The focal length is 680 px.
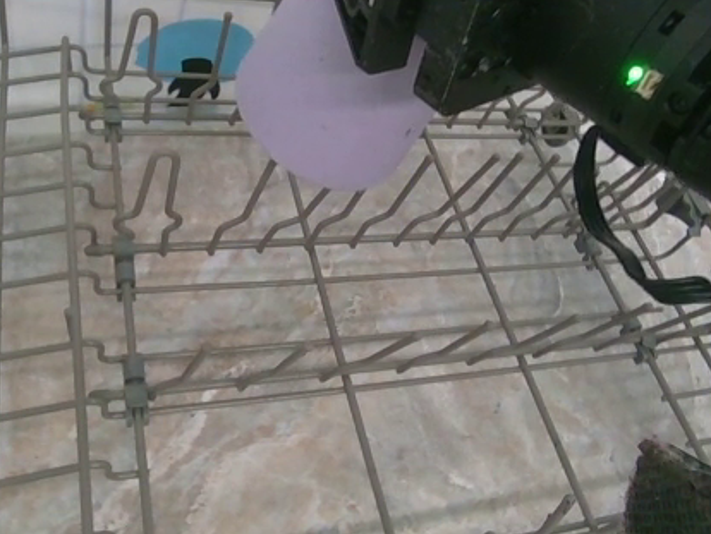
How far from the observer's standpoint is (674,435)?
0.446 m

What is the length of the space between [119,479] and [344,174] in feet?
0.611

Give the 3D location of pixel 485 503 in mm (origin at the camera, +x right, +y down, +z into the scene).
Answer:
(70, 130, 378)

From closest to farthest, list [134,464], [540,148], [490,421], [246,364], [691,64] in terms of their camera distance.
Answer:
[691,64] < [134,464] < [246,364] < [490,421] < [540,148]

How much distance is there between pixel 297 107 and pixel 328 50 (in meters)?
0.029

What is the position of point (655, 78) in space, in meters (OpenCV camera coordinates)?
(0.075, -0.048, 0.174)

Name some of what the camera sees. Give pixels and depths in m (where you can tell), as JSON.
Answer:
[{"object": "tines", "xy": [273, 370], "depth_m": 0.377}, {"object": "rack", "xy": [121, 387]}, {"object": "lavender cup", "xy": [327, 95], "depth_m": 0.257}]

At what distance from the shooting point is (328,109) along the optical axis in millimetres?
261

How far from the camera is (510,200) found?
1.739 ft

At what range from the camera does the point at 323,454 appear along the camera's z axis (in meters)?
0.365

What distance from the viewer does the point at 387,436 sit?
15.08 inches

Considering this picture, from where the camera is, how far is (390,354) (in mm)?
416

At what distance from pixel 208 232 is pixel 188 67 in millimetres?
146

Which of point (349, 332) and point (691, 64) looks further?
point (349, 332)

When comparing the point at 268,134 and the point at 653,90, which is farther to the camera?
the point at 268,134

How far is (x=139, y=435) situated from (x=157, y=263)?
0.126 metres

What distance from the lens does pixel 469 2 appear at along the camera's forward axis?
181 mm

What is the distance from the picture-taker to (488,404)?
1.364ft
